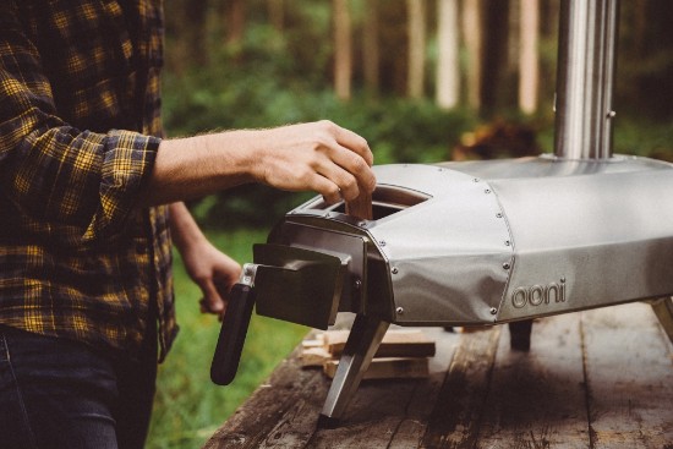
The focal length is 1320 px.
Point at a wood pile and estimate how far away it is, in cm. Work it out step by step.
Location: (386, 357)
Edge pixels: (301, 351), (433, 355)
Size in pixels = √((433 − 301)² + (355 − 351)²) = 132 px
Actual size ≈ 19.5 cm
Depth = focal length × actual size ÷ size in pixels = 1320 × 19.5 ÷ 132 = 195.0 cm
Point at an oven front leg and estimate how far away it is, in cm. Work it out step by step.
Location: (351, 366)
Edge pixels: (324, 427), (375, 317)
Size in pixels = √((375 − 324)² + (427 − 317)²) = 121 px
Actual size ≈ 15.5 cm
Depth = focal length × actual size ÷ size in pixels = 1320 × 15.5 ÷ 121 = 169.1 cm
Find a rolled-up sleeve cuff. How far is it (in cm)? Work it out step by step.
Location: (121, 180)
Edge pixels: (99, 237), (138, 133)
Size in pixels = √((138 − 99)² + (237 − 133)²) = 111 px
Actual size ≈ 12.6 cm
Depth = focal length × actual size ÷ size in pixels = 1320 × 12.6 ÷ 111 = 149.8 cm
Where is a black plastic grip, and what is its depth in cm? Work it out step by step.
Location: (233, 334)
Edge pixels: (219, 384), (245, 285)
Size in pixels = √((245 − 219)² + (384 − 285)²) = 102 px
Actual size ≈ 12.0 cm
Depth = focal length × actual size ÷ size in pixels = 1320 × 12.0 ÷ 102 = 155.3 cm
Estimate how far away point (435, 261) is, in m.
1.557
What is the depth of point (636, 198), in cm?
168.3
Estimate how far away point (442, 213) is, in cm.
158.3
